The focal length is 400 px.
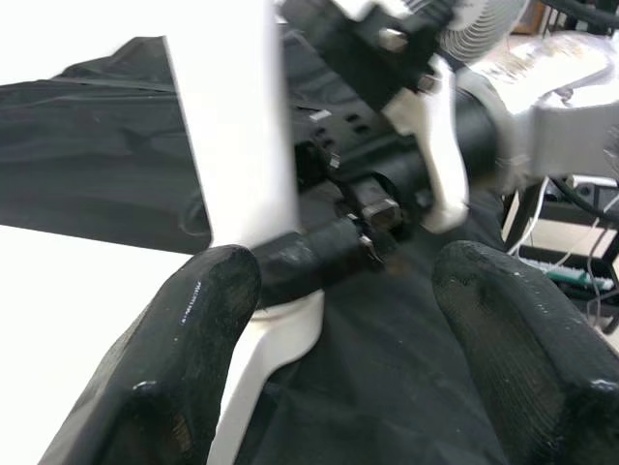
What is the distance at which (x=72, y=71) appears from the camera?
537mm

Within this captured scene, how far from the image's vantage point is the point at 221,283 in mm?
79

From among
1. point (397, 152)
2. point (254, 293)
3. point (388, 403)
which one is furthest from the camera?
point (388, 403)

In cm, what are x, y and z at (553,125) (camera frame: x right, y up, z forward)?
(10.2, 4.6, 16.2)

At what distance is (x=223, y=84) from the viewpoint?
12.4cm

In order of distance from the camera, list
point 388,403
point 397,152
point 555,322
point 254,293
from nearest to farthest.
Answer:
point 555,322 < point 254,293 < point 397,152 < point 388,403

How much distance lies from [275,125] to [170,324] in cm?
8.7

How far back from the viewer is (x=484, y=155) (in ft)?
0.54

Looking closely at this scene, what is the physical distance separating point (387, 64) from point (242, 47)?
45mm

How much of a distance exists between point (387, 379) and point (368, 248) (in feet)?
0.34

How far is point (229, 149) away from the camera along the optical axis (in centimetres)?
13.5

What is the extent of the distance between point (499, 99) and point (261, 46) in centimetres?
10.3

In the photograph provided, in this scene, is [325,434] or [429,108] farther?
[325,434]

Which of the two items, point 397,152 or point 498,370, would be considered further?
point 397,152

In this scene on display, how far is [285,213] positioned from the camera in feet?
0.49

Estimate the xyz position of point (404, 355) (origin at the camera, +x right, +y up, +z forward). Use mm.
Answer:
(53, -69, 222)

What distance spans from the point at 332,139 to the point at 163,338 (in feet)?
0.37

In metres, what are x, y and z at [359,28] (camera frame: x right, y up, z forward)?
(0.014, 0.059, 0.112)

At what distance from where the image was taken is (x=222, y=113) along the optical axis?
0.13 meters

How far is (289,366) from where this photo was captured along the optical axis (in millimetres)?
221

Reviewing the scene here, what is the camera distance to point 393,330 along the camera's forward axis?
234mm

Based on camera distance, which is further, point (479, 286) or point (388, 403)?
point (388, 403)
